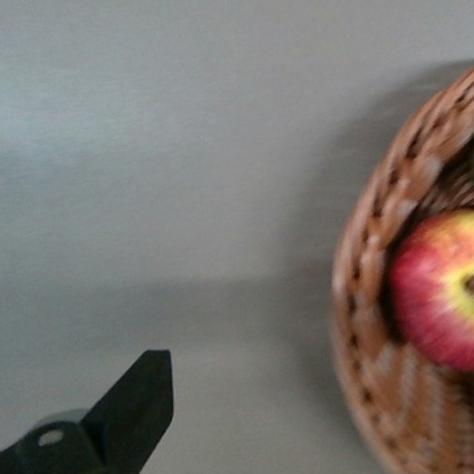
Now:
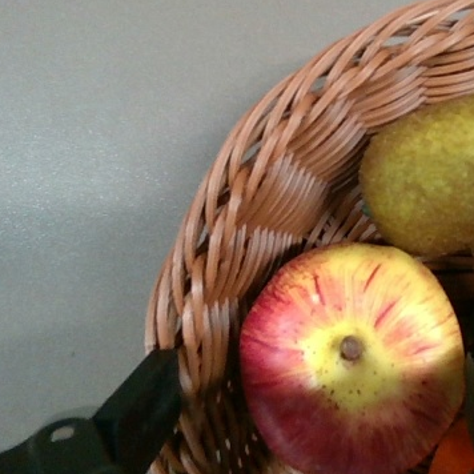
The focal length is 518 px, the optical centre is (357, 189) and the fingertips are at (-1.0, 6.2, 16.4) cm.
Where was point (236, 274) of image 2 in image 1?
[391, 230]
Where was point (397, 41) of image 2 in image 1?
out of view
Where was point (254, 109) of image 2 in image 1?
[414, 118]
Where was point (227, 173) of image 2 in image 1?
[396, 162]
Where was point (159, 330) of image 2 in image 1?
[347, 267]
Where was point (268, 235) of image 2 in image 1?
[408, 202]
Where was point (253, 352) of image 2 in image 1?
[408, 282]
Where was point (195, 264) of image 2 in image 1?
[371, 223]
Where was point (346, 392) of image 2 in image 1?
[471, 310]
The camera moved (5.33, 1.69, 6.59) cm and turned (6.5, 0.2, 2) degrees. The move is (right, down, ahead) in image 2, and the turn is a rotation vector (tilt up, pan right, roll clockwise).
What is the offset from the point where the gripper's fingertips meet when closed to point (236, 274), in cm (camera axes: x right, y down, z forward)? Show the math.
Match in image 1: (391, 230)
Lens distortion: small
Corrected for the turn = (391, 230) rotated by (-6.5, -0.2, -2) degrees = (392, 289)
Parallax in x = 392 - 236 = 156 px
Pixels from centre = 392 - 357 = 35 px
Depth = (focal length × move right - pixels from centre × move ahead) / parallax = (518 × 5.33 - 35 × 6.59) / 156 = (2760.94 - 230.65) / 156 = 2530.29 / 156 = 16.2 cm
Right of the camera = (x - centre x) × depth / focal length = (236 - 357) × 16.2 / 518 = -3.8 cm
Down from the camera = (y - centre y) × depth / focal length = (274 - 189) × 16.2 / 518 = 2.7 cm
From the fingertips = (right, down, depth) - fingertips = (-3.8, 2.7, 16.2) - (-1.0, 6.2, 16.4) = (-2.8, -3.5, -0.2) cm
Between the fingers? no
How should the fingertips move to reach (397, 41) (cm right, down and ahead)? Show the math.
Match in image 1: out of view, so can't triangulate
Estimated depth ≈ 15.9 cm
Right of the camera = (x - centre x) × depth / focal length = (397 - 357) × 15.9 / 518 = 1.2 cm
Down from the camera = (y - centre y) × depth / focal length = (41 - 189) × 15.9 / 518 = -4.5 cm
From the fingertips = (right, down, depth) - fingertips = (1.2, -4.5, 15.9) - (-1.0, 6.2, 16.4) = (2.2, -10.7, -0.5) cm
Between the fingers? no
